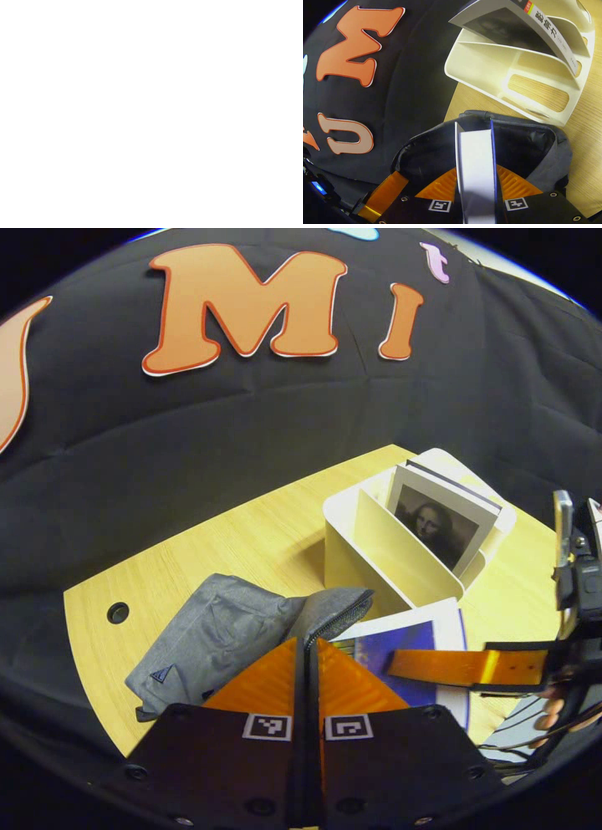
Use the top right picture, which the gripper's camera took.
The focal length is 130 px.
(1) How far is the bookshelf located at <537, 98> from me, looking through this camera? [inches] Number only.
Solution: 9.6
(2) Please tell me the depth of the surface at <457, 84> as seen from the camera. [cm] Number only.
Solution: 61.8
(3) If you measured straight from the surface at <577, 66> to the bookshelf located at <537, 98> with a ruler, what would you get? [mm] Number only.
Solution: 133
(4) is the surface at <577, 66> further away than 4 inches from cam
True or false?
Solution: true
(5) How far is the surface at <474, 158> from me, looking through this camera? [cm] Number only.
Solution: 9.5
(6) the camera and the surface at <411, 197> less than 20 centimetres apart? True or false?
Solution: true
